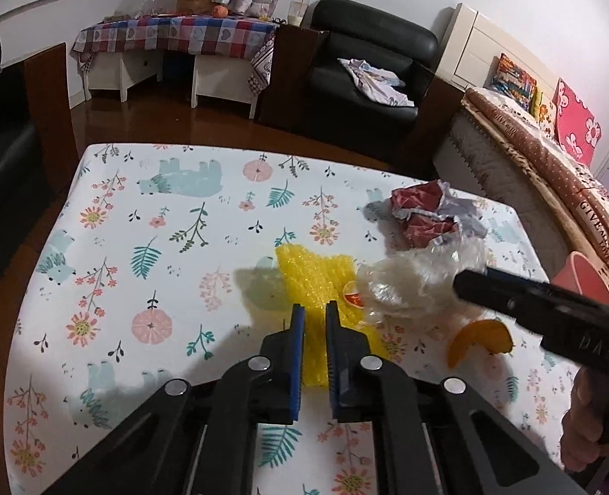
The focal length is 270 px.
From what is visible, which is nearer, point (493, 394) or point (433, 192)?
point (493, 394)

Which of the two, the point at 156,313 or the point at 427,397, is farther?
the point at 156,313

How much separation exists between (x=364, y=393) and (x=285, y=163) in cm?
19.6

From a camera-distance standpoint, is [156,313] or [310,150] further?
[310,150]

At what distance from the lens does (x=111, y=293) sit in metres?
0.13

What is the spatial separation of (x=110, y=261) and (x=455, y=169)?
1.26m

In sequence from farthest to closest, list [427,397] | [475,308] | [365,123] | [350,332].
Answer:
[365,123] → [475,308] → [350,332] → [427,397]

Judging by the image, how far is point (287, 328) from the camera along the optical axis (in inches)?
5.82

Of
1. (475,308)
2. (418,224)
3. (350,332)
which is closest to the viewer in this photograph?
(350,332)

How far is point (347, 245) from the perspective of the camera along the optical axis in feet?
0.65

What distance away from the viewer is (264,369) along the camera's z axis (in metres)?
0.08

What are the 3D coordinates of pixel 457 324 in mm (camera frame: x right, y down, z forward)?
(114, 58, 175)

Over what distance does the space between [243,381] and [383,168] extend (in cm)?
133.2

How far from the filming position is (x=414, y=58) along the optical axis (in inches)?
49.68

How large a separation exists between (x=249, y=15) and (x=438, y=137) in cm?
132.9

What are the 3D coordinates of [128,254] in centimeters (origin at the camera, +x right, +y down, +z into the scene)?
(-11.1, 0.5, 14.5)

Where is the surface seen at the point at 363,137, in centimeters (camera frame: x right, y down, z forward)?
(28.2, -52.9, 121.0)

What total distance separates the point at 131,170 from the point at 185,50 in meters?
1.30

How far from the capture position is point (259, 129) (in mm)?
1247

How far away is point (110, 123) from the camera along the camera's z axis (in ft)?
3.48

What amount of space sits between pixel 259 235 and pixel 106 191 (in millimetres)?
128

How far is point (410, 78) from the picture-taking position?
123.9 cm

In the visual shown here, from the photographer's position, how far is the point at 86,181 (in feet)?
0.53
